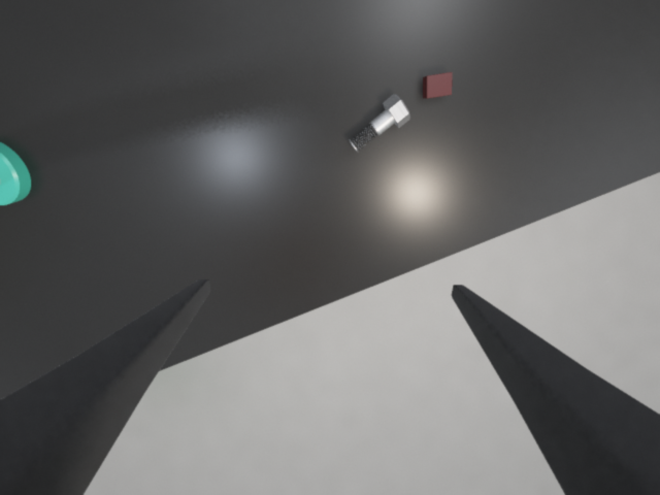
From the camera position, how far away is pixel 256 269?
0.48m

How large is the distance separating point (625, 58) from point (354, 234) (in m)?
0.39

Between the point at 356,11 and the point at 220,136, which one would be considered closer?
the point at 356,11

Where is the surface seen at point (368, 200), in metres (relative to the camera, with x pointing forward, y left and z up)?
(0.430, -0.056, 0.067)

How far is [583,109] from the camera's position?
37.6cm

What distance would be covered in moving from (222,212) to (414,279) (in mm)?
1285

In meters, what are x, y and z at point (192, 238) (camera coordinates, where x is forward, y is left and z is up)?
(0.459, 0.211, 0.013)

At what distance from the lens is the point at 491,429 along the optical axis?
206.8 centimetres

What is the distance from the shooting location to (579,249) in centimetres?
147.1

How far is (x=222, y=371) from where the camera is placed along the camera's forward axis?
185.9cm

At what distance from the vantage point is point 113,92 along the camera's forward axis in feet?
1.23

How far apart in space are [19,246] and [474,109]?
697 millimetres

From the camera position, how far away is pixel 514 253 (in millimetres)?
1485

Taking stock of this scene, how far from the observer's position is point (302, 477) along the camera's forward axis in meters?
2.35

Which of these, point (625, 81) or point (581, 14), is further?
point (625, 81)

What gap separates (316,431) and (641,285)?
210.9 cm

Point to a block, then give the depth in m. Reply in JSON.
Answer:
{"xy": [437, 85], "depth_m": 0.350}

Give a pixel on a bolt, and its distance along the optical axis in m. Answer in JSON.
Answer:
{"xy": [384, 121], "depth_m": 0.361}

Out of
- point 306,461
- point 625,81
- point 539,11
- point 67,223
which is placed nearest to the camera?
point 539,11
